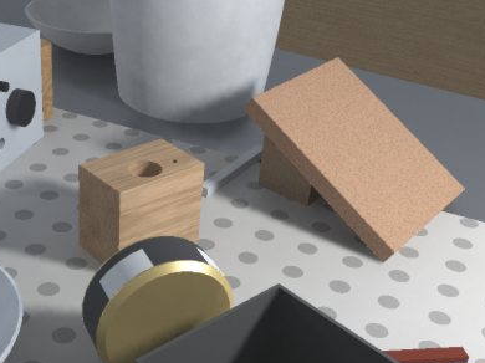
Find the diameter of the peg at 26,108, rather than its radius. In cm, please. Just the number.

3.2

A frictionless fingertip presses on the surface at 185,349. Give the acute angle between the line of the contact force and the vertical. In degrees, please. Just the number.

90

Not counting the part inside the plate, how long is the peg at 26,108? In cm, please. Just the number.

1.1

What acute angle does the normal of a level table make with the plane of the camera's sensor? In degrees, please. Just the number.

29

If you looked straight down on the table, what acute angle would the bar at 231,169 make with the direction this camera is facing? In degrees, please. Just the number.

27

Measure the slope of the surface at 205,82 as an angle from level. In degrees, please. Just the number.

84

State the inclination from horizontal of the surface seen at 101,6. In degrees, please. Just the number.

52

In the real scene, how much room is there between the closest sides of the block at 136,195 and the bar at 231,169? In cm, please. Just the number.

4.9

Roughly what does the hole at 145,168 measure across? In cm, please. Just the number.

2.5

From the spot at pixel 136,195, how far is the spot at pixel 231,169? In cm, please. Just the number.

17.3

